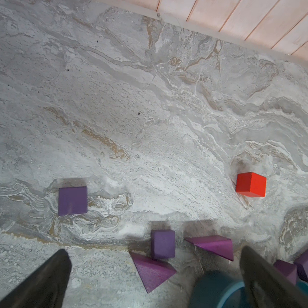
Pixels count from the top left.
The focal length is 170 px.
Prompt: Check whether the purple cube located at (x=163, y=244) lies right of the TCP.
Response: yes

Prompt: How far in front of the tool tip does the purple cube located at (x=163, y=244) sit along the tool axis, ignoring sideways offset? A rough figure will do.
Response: 86 millimeters

